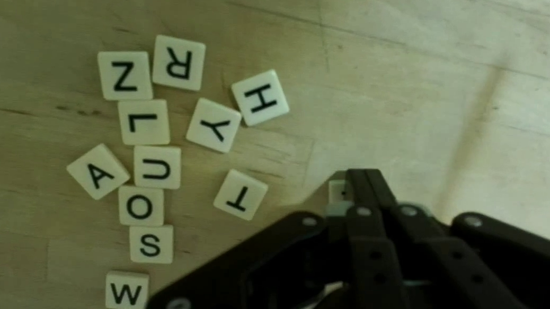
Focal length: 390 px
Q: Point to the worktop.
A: (399,85)
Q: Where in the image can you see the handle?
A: No handle in this image
